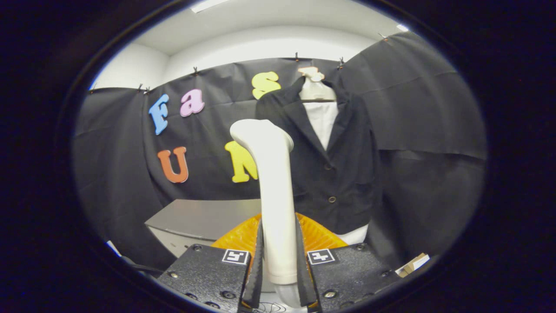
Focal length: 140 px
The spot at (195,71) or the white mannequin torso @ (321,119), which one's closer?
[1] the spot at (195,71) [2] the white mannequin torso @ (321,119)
2
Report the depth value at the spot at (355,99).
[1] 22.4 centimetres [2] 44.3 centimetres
2
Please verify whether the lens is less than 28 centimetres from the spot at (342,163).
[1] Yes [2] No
2
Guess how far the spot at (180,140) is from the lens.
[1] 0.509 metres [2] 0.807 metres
2
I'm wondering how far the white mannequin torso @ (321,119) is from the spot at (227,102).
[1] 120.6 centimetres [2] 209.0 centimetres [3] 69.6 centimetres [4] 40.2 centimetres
3
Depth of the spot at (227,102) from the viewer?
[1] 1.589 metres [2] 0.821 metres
2
